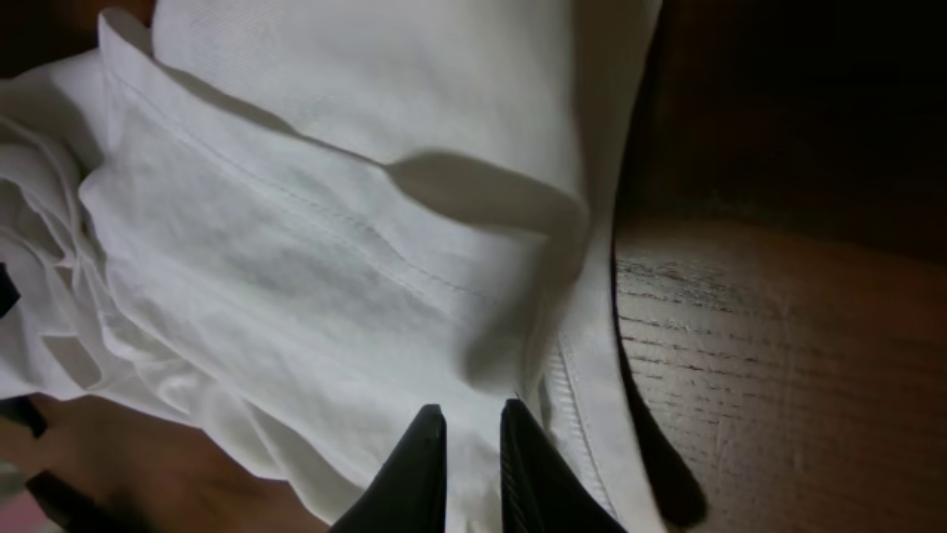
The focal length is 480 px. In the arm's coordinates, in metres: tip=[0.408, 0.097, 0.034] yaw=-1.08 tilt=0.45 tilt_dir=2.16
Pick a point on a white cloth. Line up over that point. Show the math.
White cloth: at (314, 264)
Where the gripper would land: (525, 350)
Error right in the image ~ -0.069 m
Error up in the image ~ 0.009 m
Image right, in the arm's axes = (cos(yaw), sin(yaw)) = (cos(-1.08), sin(-1.08)) = (0.471, -0.882)
Image up, in the arm's axes = (-sin(yaw), cos(yaw)) = (0.882, 0.471)
Move = error right * image right + error up * image up = -0.069 * (0.471, -0.882) + 0.009 * (0.882, 0.471) = (-0.025, 0.065) m
Target = tip + move = (0.408, 0.097) + (-0.025, 0.065) = (0.383, 0.162) m
Length of the move = sqrt((-0.025)**2 + 0.065**2) = 0.070 m
Lined up to begin with (within 0.02 m)? 0.070 >= 0.02, so no
